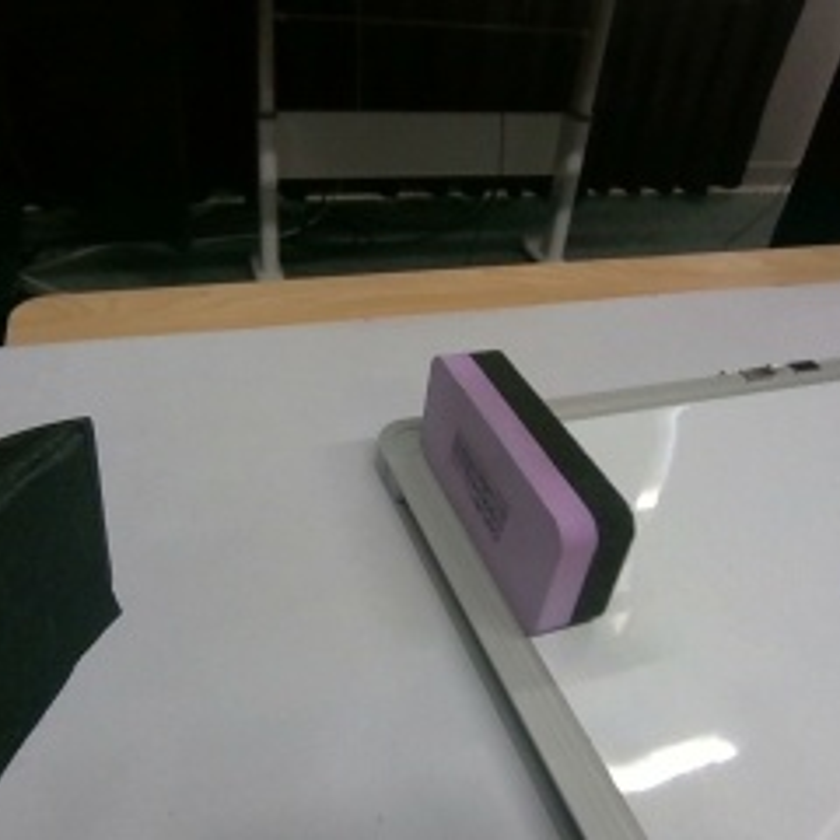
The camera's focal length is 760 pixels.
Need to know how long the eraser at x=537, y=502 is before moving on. About 109 millimeters.
